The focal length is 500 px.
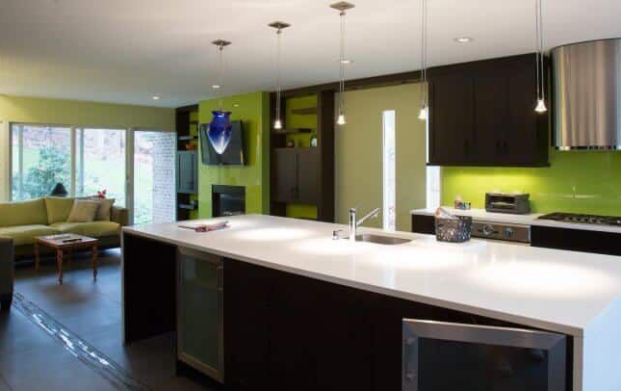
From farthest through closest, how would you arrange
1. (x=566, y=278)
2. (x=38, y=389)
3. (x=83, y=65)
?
(x=83, y=65) > (x=38, y=389) > (x=566, y=278)

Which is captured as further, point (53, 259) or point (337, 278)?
point (53, 259)

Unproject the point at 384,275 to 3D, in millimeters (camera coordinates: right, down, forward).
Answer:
(335, 362, 2241)

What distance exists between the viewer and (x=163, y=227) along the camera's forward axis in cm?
398

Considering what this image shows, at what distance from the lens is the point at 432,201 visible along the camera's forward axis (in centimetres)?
582

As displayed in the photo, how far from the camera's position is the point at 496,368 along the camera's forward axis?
5.31ft

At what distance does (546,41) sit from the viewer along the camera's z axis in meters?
4.16

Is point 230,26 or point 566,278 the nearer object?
point 566,278

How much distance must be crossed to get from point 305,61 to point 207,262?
284 centimetres

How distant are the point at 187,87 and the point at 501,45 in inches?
173

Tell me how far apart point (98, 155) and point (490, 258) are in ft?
26.6

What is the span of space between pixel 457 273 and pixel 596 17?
7.98ft

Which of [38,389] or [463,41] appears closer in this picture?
[38,389]

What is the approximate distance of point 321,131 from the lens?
6.83 metres

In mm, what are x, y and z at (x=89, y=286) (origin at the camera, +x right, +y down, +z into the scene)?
(-2476, 1027, 5882)

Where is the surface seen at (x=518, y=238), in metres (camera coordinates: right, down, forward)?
(1.86, 0.38, 4.36)

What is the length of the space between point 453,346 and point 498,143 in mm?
3559

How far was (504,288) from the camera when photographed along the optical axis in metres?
1.97

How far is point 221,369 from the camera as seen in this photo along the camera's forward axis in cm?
304

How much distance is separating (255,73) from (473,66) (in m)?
2.52

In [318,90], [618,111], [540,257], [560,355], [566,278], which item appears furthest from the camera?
[318,90]

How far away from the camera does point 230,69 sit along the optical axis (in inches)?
229

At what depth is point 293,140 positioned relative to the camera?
25.1 ft
